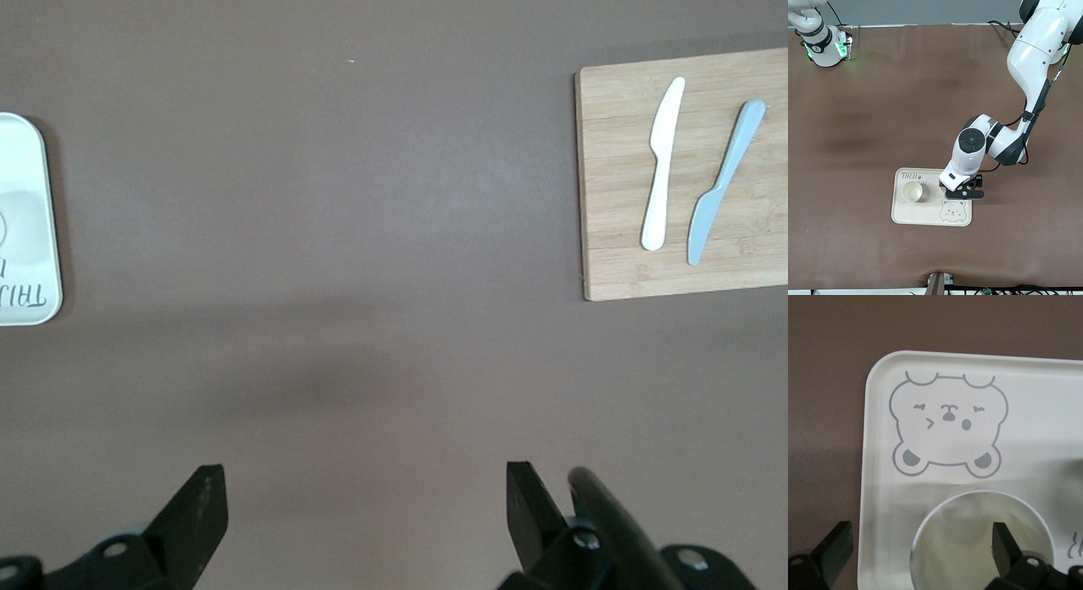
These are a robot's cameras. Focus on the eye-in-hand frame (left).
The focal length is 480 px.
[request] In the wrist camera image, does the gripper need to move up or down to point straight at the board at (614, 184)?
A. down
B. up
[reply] B. up
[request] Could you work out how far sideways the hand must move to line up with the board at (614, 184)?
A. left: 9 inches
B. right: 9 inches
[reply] B. right: 9 inches
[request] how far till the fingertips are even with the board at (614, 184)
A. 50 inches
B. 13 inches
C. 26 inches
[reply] B. 13 inches
